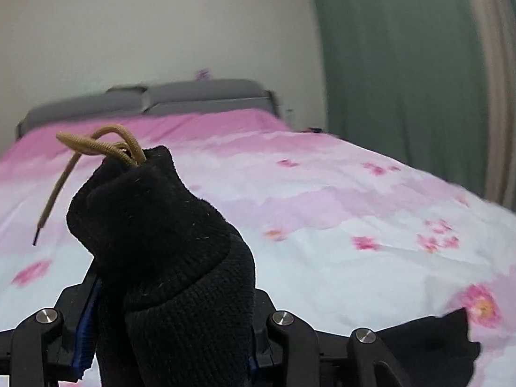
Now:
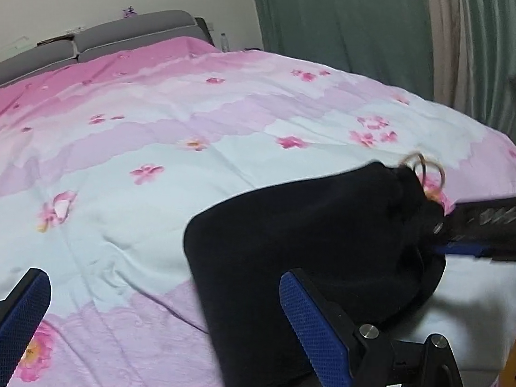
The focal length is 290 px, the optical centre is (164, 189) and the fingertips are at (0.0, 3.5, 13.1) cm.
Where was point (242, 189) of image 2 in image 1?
[317, 288]
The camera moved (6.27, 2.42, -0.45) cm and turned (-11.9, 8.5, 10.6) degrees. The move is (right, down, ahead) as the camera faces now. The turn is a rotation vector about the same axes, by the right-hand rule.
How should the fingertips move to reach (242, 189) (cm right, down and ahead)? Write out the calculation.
Match in image 1: (317, 288)
Lens distortion: too large to triangulate
Depth by eye ≈ 36.5 cm
Right of the camera ≈ 10.2 cm
Down from the camera ≈ 0.0 cm
From the fingertips = (right, down, depth) - fingertips = (10.2, 0.0, 36.5) - (0.0, 3.5, 13.1) = (10.2, -3.5, 23.4) cm
Between the fingers? no
